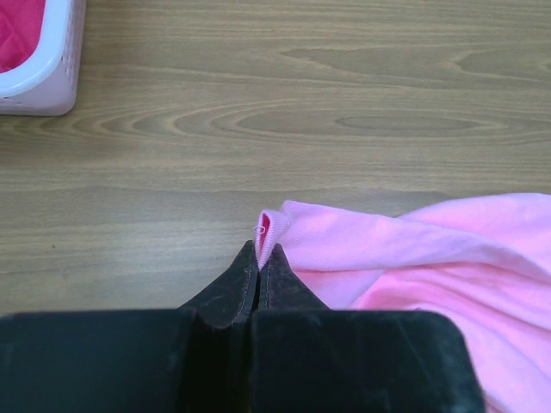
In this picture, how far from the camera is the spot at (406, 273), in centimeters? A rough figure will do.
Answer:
27 cm
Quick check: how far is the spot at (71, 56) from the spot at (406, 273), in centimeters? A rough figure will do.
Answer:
32 cm
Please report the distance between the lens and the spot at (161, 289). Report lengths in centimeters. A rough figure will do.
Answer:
27 cm
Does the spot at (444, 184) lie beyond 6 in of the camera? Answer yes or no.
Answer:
Yes
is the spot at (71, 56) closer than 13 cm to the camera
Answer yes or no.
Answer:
No
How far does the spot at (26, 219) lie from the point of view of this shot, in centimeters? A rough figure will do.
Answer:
27 cm
